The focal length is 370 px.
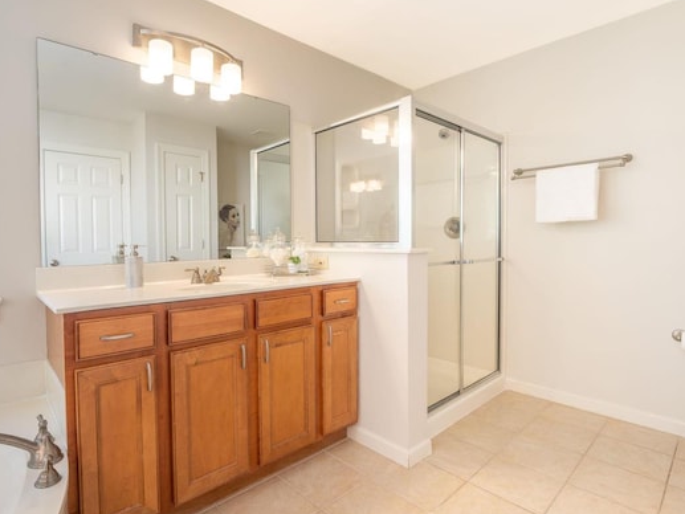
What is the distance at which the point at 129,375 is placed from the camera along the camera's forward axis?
1255mm

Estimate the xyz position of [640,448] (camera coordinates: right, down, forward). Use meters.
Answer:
(1.59, 1.03, 2.17)

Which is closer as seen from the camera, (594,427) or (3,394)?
(3,394)

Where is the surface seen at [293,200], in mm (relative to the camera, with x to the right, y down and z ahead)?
(-335, -378, 2457)

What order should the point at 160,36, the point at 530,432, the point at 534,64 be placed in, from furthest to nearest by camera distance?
the point at 534,64 > the point at 530,432 > the point at 160,36

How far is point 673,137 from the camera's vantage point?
2.28 m

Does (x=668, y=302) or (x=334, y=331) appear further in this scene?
(x=668, y=302)

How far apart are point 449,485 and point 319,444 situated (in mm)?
664

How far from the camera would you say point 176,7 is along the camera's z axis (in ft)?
6.21

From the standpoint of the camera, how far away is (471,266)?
2.67m

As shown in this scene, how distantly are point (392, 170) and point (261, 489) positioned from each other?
1769mm

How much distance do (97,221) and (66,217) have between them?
0.39ft

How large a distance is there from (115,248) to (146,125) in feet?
2.11

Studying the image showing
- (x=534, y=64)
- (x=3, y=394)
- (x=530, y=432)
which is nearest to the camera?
(x=3, y=394)

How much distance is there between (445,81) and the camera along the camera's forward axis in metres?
3.22

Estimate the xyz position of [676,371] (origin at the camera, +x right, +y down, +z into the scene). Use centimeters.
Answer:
(191, 66, 234)

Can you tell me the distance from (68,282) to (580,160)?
3039 mm

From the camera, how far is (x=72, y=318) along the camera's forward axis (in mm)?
1133

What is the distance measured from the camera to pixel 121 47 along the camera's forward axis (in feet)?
5.64

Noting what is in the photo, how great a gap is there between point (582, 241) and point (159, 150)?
267 cm

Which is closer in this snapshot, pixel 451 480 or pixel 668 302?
pixel 451 480

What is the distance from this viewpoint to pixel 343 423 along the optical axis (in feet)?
6.67

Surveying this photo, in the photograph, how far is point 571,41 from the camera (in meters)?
2.60
